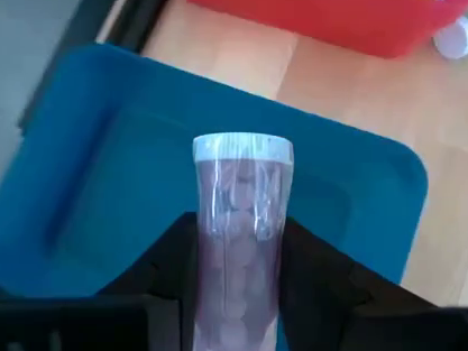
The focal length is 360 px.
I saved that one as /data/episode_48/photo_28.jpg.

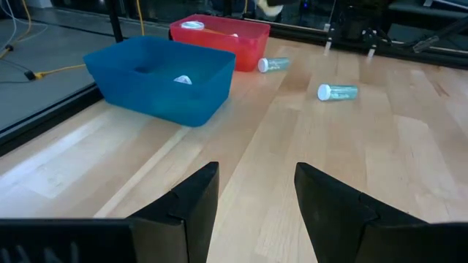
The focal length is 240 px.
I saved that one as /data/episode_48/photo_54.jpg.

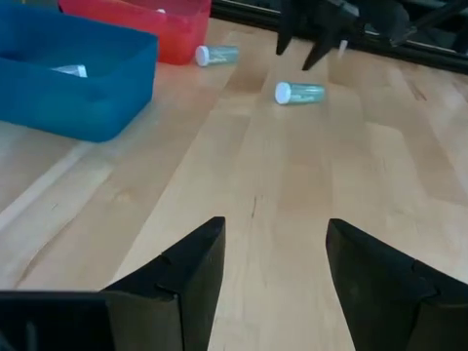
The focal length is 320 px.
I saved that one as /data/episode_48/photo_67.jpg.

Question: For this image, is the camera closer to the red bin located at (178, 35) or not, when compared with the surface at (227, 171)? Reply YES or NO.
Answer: NO

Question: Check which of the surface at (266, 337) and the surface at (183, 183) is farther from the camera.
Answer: surface at (183, 183)

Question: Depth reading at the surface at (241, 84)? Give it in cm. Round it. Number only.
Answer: 44

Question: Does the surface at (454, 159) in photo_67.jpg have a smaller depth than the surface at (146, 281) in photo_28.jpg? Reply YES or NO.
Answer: NO

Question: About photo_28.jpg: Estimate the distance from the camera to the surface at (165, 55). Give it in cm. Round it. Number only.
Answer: 25

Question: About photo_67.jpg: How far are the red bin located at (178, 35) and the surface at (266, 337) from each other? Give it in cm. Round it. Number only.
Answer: 39

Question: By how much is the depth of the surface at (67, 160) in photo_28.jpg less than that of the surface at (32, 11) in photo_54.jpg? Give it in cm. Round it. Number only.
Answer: 373

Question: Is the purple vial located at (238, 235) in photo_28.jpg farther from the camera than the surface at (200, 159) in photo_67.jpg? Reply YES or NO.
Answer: NO

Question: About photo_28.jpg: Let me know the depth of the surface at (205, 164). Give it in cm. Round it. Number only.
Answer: 9

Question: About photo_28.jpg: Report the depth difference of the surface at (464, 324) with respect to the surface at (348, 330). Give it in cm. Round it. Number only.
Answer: -2

